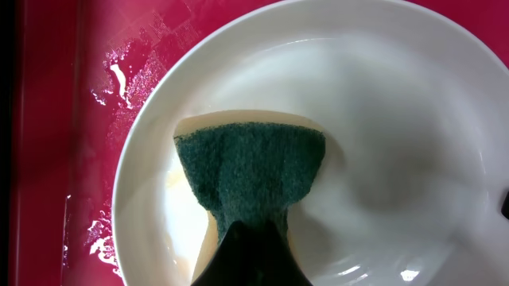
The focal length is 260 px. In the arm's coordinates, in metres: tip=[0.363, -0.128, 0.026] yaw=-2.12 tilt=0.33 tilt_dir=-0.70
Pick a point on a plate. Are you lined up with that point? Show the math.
Plate: at (368, 66)
Going straight down, the gripper lands at: (250, 208)
Error right in the image ≈ 0.053 m
Error up in the image ≈ 0.065 m
Image right, in the arm's axes = (cos(yaw), sin(yaw)) = (cos(-2.12), sin(-2.12)) = (-0.522, -0.853)
Image up, in the arm's axes = (-sin(yaw), cos(yaw)) = (0.853, -0.522)
Move = error right * image right + error up * image up = 0.053 * (-0.522, -0.853) + 0.065 * (0.853, -0.522) = (0.028, -0.079) m
New position = tip + move = (0.363, -0.128) + (0.028, -0.079) = (0.391, -0.207) m
Distance to move = sqrt(0.028^2 + (-0.079)^2) = 0.084 m
Lined up (within 0.02 m)? 0.084 >= 0.02, so no
